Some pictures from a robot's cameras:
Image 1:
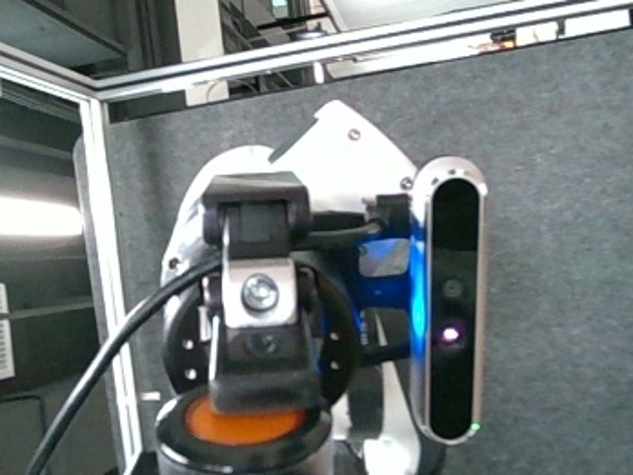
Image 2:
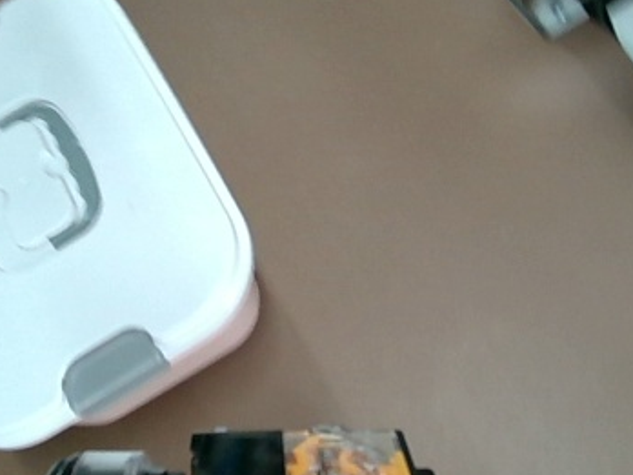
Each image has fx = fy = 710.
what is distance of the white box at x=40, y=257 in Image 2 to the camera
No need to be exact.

0.5 m.

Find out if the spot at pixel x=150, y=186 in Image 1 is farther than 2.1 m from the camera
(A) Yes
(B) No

(B) No

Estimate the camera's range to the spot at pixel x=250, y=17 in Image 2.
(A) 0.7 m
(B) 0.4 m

(A) 0.7 m

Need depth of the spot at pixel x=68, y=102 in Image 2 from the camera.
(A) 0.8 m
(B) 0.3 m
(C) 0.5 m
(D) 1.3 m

(C) 0.5 m

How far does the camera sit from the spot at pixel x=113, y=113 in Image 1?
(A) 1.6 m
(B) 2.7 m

(A) 1.6 m

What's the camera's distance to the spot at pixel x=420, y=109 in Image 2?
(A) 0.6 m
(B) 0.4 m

(A) 0.6 m

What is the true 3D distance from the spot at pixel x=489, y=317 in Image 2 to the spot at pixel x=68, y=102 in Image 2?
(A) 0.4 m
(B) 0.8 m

(A) 0.4 m

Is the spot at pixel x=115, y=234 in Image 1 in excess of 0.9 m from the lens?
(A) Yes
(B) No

(A) Yes

